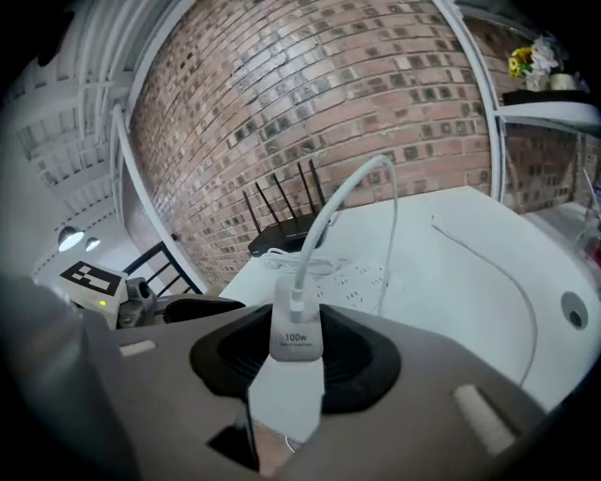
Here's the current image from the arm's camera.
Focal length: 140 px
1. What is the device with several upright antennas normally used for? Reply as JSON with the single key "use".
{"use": "providing a wireless internet or network connection"}
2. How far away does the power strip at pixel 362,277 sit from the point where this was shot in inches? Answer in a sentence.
I'd estimate 8.7 inches.
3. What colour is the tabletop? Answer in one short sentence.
The tabletop is white.
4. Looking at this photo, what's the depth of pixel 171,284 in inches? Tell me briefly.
Close to 44.9 inches.
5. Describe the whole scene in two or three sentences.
A gripper holds a small block marked 100w with a cable plugged into it, above a white table. A black router with upright antennas and more cables sit on the table in front of a brick wall. Flowers stand on a shelf at the upper right, and hanging lamps are visible on the left.
